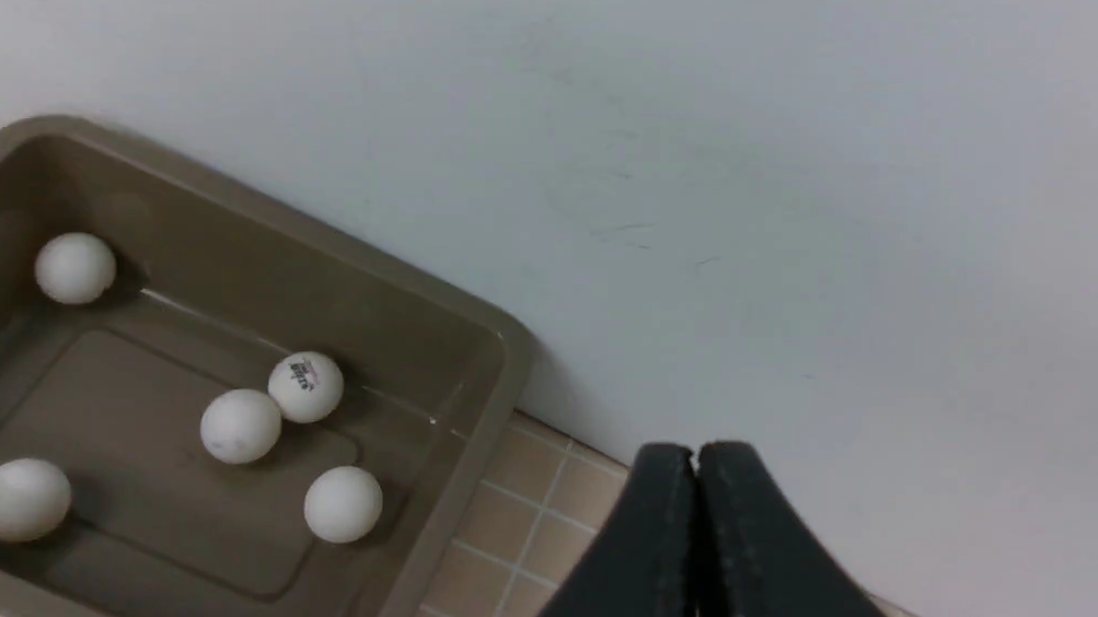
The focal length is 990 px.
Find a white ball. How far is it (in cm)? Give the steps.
Pixel: (26, 493)
Edge pixels: (22, 458), (22, 540)
Size in pixels = 540 - 458 = 82 px
Real size ~ 3.9 cm
Depth = focal length * real size / size in pixels = 990 * 3.9 / 82 = 47.1 cm
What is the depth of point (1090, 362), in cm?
42.7
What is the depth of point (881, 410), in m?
0.504
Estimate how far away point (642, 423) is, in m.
0.595
